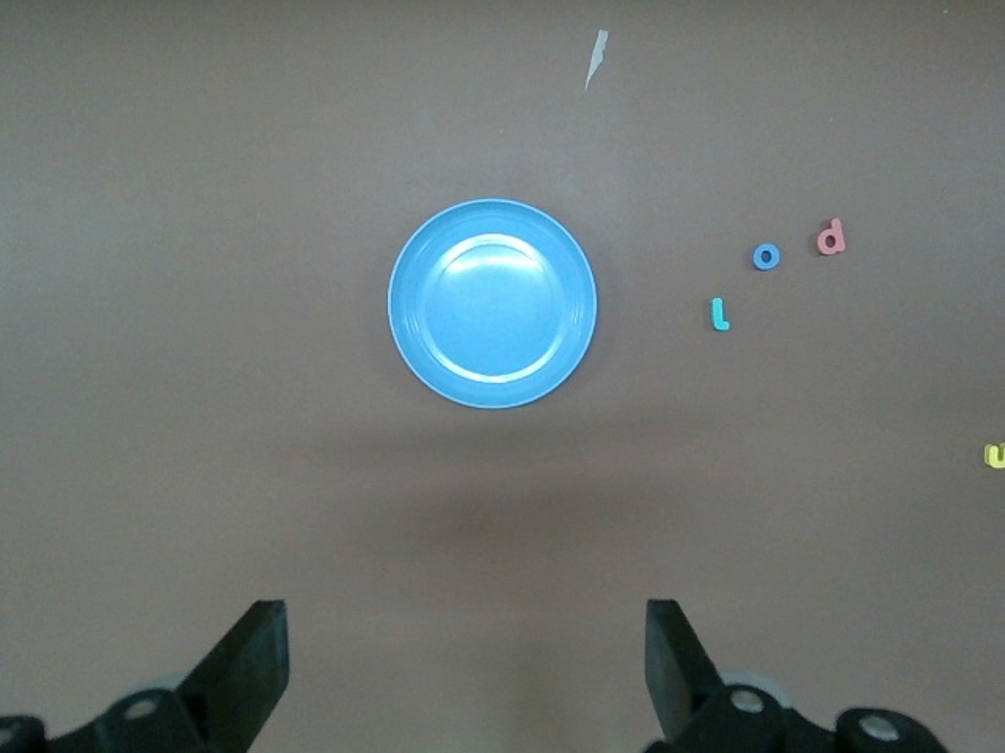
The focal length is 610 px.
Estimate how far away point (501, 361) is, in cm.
60.3
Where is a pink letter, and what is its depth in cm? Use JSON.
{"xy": [833, 239], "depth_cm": 58.5}
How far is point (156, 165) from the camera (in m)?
0.584
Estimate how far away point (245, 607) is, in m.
0.649
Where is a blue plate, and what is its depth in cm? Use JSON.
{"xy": [493, 291], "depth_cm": 59.3}
